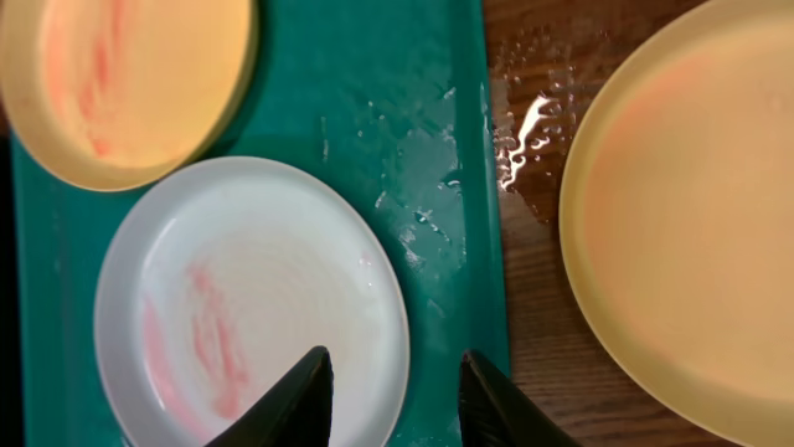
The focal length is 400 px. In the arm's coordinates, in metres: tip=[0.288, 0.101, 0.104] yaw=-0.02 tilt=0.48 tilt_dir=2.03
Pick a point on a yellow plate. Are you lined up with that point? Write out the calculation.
Yellow plate: pixel (128, 68)
Where the gripper would land: (445, 291)
Offset right in the image ≈ -0.197 m
Offset up in the image ≈ 0.128 m
Image right, in the arm's axes = (cos(yaw), sin(yaw)) = (cos(-0.02), sin(-0.02)) = (1.000, -0.020)
Image up, in the arm's axes = (-sin(yaw), cos(yaw)) = (0.020, 1.000)
Move = offset right × image right + offset up × image up = -0.197 × (1.000, -0.020) + 0.128 × (0.020, 1.000) = (-0.194, 0.132) m
Target = tip + move = (0.288, 0.101) + (-0.194, 0.132) = (0.094, 0.233) m
Distance to move = √((-0.194)² + 0.132²) = 0.235 m
Lined up (within 0.02 m)? 0.235 ≥ 0.02, so no
